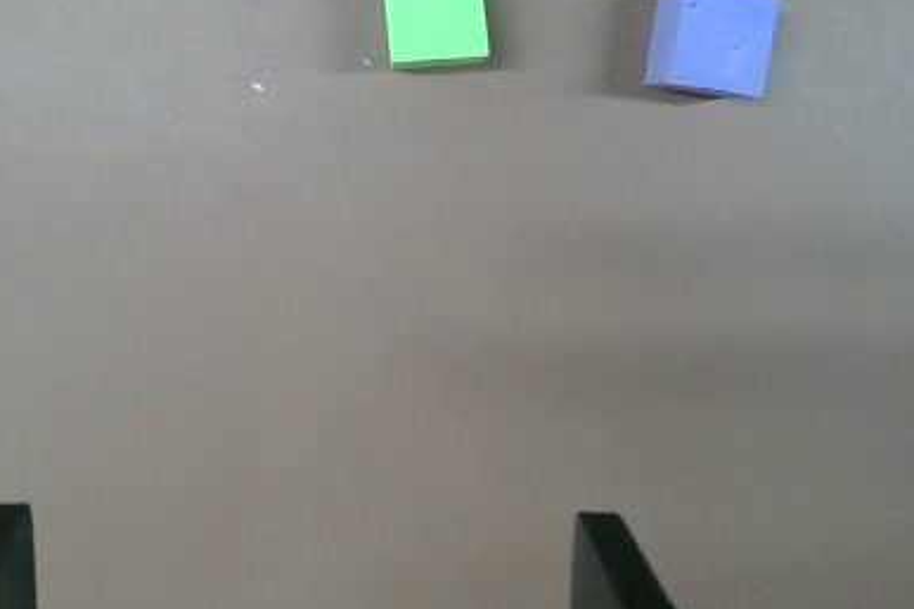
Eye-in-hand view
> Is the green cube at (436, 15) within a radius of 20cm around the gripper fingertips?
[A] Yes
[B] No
B
